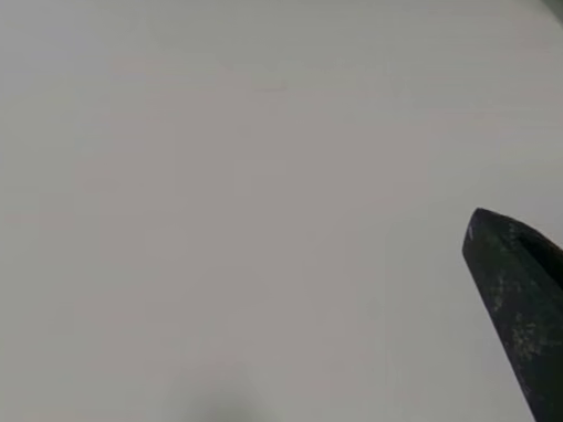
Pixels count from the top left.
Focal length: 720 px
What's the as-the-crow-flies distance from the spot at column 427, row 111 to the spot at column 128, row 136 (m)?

Estimated: 0.122 metres.

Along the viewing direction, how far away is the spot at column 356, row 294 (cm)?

Maybe 23.2 centimetres.

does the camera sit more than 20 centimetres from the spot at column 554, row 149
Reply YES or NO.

YES

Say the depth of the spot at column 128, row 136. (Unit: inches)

Looks like 11.3 inches.

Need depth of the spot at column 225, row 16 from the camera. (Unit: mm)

About 365 millimetres from the camera.

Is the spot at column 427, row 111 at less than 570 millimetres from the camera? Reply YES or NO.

YES

